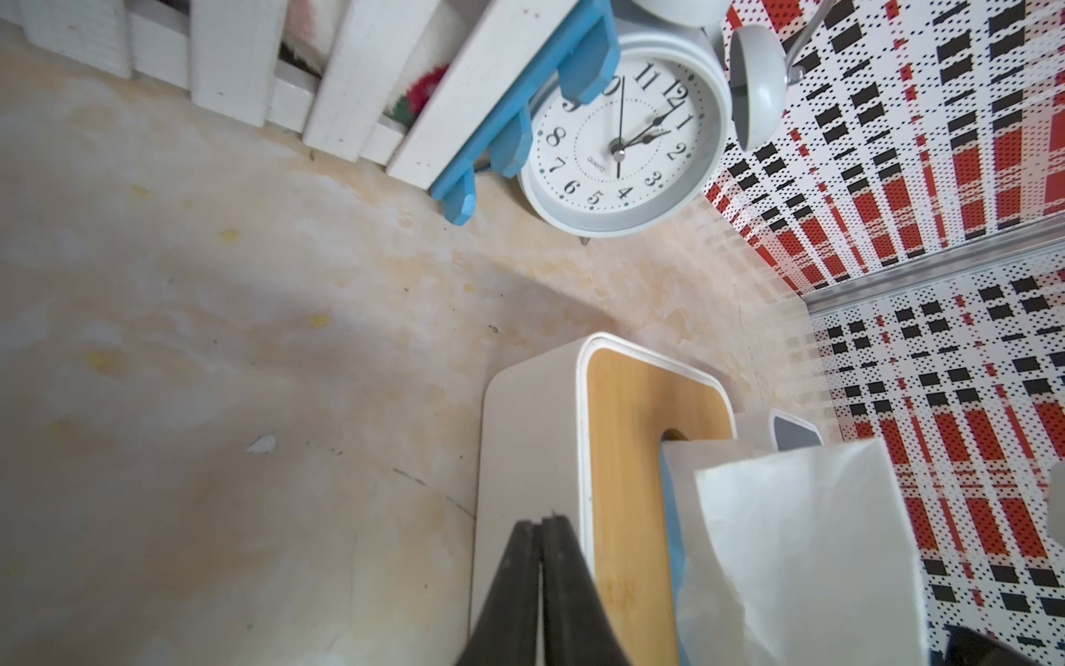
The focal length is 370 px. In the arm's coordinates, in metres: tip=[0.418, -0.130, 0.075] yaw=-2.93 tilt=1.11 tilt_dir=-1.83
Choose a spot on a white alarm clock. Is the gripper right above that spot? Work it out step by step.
White alarm clock: pixel (627, 154)
Spot straight below the gripper: (422, 536)
Offset right in the picture ≈ 0.054 m
Offset up in the picture ≈ 0.163 m
Picture right, in the arm's axes = (cos(yaw), sin(yaw)) = (cos(-2.93), sin(-2.93)) = (-0.978, -0.210)
Picture up, in the arm's axes = (-sin(yaw), cos(yaw)) = (0.210, -0.978)
Move = offset right × picture right + offset up × picture up = 0.054 × (-0.978, -0.210) + 0.163 × (0.210, -0.978) = (-0.019, -0.171) m
New position = tip + move = (0.418, -0.130) + (-0.019, -0.171) = (0.399, -0.301) m
Length of the move = √((-0.019)² + (-0.171)²) = 0.172 m
Lined up (within 0.02 m)? 0.172 ≥ 0.02, so no
